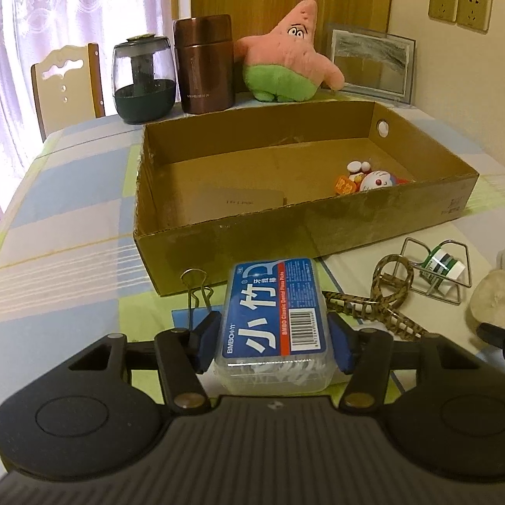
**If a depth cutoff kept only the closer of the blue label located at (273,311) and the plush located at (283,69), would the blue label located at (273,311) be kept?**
Yes

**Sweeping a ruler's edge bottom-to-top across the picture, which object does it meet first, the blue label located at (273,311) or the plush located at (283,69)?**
The blue label

